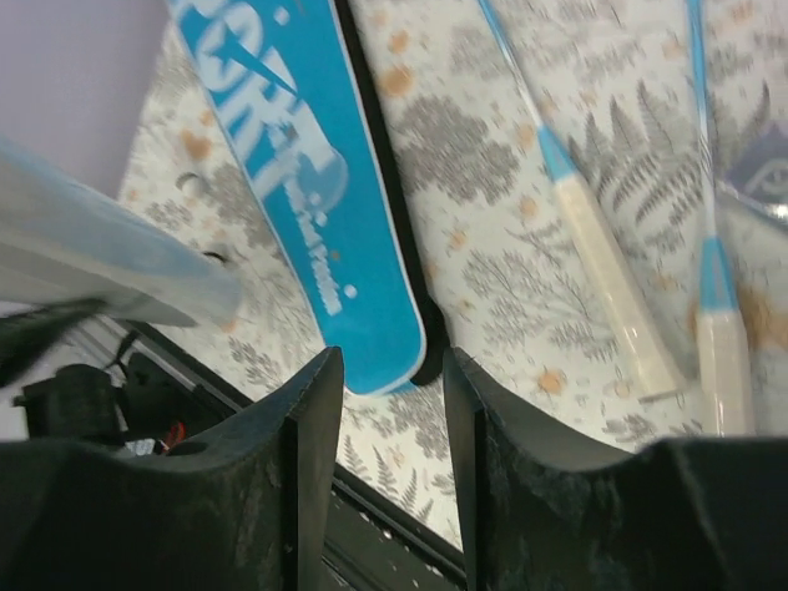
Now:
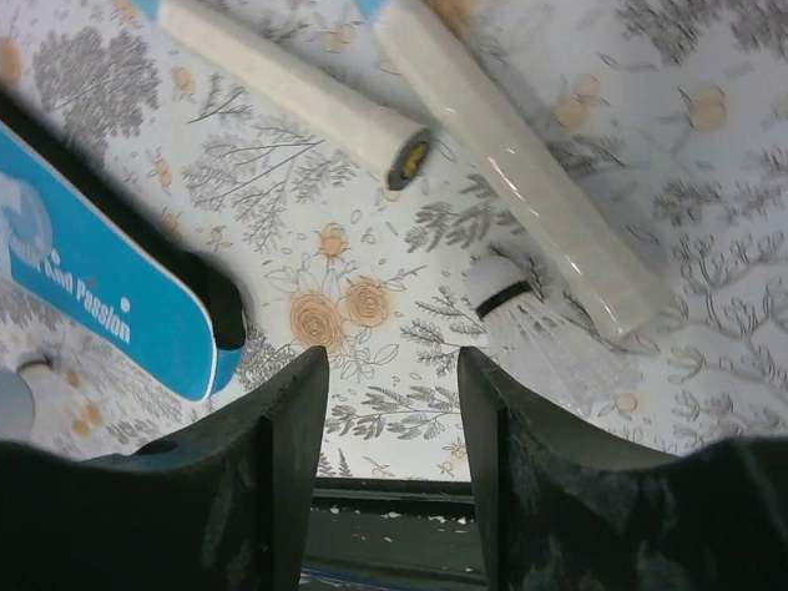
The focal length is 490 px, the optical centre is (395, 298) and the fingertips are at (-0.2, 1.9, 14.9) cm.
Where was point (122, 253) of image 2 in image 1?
[386, 265]
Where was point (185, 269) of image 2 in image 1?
[427, 311]
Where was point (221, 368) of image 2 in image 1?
[395, 388]
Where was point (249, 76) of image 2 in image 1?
[597, 265]
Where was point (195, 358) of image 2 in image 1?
[381, 366]
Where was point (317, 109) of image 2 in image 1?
[633, 323]
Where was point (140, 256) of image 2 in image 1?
[402, 277]
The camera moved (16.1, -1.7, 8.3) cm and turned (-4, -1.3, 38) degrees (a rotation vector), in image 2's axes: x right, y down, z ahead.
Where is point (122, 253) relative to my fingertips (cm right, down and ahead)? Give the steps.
In image 1: (386, 265)
Lens distortion: small
With the camera's turn undone = (386, 265) rotated by (4, 1.3, -38) degrees = (367, 242)
Disparity in x = 367 - 122 = 245 px
Pixels from centre = 367 - 395 = -28 px
Depth = (focal length · move right - pixels from centre · move ahead) / disparity = (490 · 16.1 - (-28) · 8.3) / 245 = (7889 - (-232.4)) / 245 = 8121.4 / 245 = 33.1 cm
Right of the camera ≈ -18.6 cm
Down from the camera ≈ -3.0 cm
Offset = (right, down, depth) - fingertips = (-18.6, -3.0, 33.1) - (-0.2, 1.9, 14.9) = (-18.4, -4.9, 18.2) cm
Would closing now pinch that exact spot? no
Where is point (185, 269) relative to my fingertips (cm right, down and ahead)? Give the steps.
In image 1: (427, 311)
Lens distortion: small
With the camera's turn undone = (427, 311) rotated by (4, 1.3, -38) degrees = (428, 253)
Disparity in x = 428 - 185 = 243 px
Pixels from centre = 428 - 395 = 33 px
Depth = (focal length · move right - pixels from centre · move ahead) / disparity = (490 · 16.1 - 33 · 8.3) / 243 = (7889 - 273.9) / 243 = 7615.1 / 243 = 31.3 cm
Right of the camera ≈ -13.6 cm
Down from the camera ≈ -1.8 cm
Offset = (right, down, depth) - fingertips = (-13.6, -1.8, 31.3) - (-0.2, 1.9, 14.9) = (-13.4, -3.7, 16.4) cm
Would closing now pinch that exact spot? no
